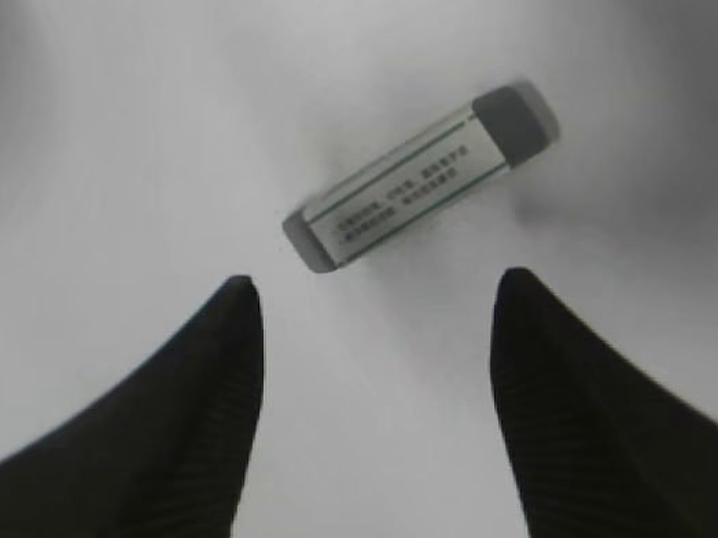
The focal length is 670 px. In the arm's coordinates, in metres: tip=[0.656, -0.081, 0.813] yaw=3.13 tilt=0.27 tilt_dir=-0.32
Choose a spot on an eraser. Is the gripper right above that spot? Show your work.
Eraser: at (422, 177)
Spot straight below the gripper: (420, 234)
Error right in the image ≈ 0.002 m
Error up in the image ≈ 0.017 m
Image right, in the arm's axes = (cos(yaw), sin(yaw)) = (cos(3.13), sin(3.13)) = (-1.000, 0.012)
Image up, in the arm's axes = (-sin(yaw), cos(yaw)) = (-0.012, -1.000)
Move = error right × image right + error up × image up = 0.002 × (-1.000, 0.012) + 0.017 × (-0.012, -1.000) = (-0.002, -0.017) m
Goal = tip + move = (0.656, -0.081) + (-0.002, -0.017) = (0.654, -0.098) m
Distance to move = √((-0.002)² + (-0.017)²) = 0.017 m
Lined up (within 0.02 m)? 0.017 < 0.02, so yes
